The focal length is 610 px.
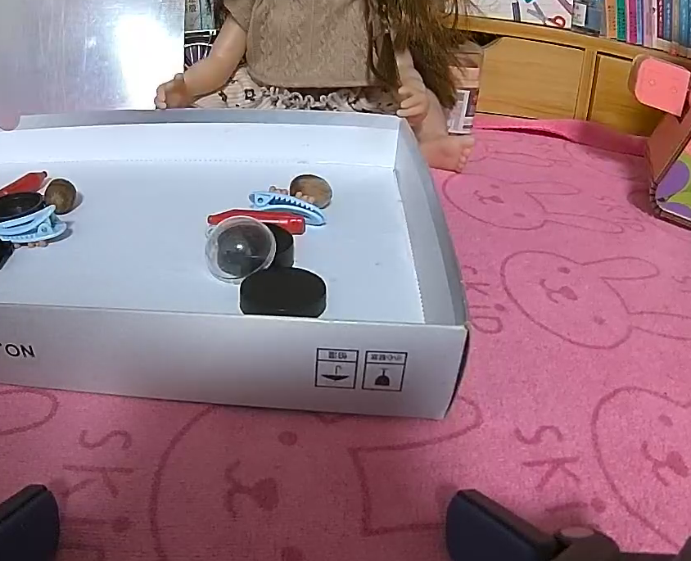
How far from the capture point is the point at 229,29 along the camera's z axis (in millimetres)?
405

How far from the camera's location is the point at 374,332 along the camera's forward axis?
0.564 feet

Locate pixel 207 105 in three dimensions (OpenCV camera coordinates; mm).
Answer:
(-93, -124, 408)

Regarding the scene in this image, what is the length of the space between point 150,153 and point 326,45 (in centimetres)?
14.0

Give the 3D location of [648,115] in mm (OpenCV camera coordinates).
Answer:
(277, -154, 491)

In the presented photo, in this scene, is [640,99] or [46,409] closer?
[46,409]

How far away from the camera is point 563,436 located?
0.189 m

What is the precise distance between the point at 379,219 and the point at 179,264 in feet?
0.342

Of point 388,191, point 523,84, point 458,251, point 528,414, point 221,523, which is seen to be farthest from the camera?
point 523,84

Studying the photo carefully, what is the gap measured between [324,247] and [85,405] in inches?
5.37

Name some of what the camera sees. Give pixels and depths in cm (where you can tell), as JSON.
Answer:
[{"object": "pink rabbit-print cloth", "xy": [592, 403], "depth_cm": 20.5}, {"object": "clear dome", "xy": [237, 249]}, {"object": "brown nut", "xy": [61, 194], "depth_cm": 29.1}, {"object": "black disc", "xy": [282, 302]}, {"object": "blue hair clip", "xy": [31, 228], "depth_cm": 26.0}, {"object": "doll", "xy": [322, 10], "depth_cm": 38.7}]

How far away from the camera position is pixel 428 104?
1.205ft

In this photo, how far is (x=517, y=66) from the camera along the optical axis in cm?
48.3

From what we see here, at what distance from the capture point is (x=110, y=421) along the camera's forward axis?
0.571ft

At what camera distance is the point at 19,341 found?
0.173m

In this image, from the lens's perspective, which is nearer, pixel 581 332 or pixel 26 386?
pixel 26 386

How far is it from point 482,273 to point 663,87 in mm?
219

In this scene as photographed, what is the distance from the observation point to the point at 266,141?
0.365m
